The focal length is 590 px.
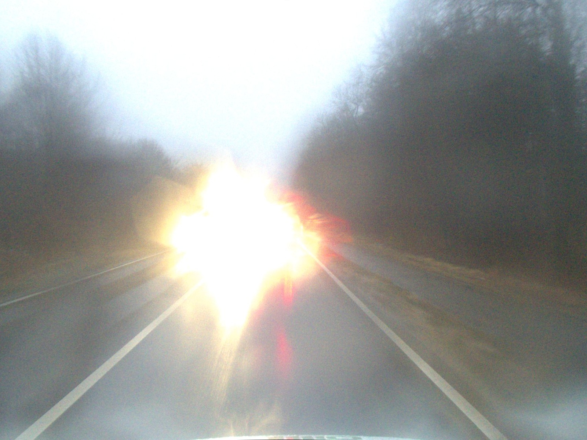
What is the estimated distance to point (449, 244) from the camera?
32292mm

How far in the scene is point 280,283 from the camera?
2141cm

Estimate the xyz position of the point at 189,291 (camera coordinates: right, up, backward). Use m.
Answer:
(-2.13, -1.40, -12.16)

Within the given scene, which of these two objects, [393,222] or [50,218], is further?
[393,222]

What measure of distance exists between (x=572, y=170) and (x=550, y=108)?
8.71 feet

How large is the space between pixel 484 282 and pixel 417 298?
4.27 metres

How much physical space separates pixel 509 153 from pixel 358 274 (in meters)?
16.0

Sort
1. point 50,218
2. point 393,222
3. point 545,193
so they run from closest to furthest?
point 545,193
point 50,218
point 393,222

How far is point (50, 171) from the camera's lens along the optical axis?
34277 millimetres

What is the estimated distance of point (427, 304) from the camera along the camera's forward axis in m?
10.8

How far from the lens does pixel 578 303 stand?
12127 mm

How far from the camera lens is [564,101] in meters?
23.7

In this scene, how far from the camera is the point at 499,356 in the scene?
22.7 feet

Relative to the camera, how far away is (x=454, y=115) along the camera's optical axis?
29.1 metres

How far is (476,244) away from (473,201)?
12.2 feet

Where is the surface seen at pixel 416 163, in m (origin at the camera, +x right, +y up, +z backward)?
(8.10, 3.55, -39.18)

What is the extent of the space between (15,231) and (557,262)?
2424 centimetres

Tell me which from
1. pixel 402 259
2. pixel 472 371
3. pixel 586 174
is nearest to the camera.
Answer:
pixel 472 371

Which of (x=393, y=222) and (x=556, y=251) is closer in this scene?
(x=556, y=251)

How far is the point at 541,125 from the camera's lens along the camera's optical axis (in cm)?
2081

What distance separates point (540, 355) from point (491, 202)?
23463mm

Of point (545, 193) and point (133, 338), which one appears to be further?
point (545, 193)

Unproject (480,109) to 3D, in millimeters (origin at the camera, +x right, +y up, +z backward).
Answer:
(8656, 4878, -27558)
